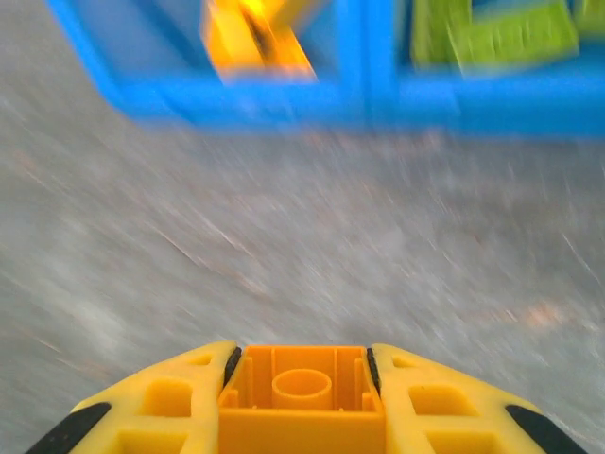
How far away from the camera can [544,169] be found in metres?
0.200

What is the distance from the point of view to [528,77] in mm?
156

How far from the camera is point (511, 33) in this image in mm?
195

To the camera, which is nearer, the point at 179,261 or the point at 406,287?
the point at 406,287

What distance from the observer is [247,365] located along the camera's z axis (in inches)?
3.15

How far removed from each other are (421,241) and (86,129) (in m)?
0.264

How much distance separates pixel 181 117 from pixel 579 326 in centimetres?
24.7

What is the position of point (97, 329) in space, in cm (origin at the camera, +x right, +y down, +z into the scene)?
(-14.2, 7.2, 24.9)

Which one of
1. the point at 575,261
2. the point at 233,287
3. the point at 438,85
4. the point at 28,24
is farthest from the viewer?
the point at 28,24

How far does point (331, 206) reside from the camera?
226 millimetres

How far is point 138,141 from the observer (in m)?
0.272

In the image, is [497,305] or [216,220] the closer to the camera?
[497,305]

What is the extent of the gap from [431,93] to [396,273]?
0.097 metres

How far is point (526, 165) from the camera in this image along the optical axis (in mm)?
203

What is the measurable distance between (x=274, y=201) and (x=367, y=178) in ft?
0.196

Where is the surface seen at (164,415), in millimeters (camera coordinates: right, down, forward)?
(-24, 33, 63)

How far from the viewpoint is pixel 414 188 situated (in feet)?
0.706

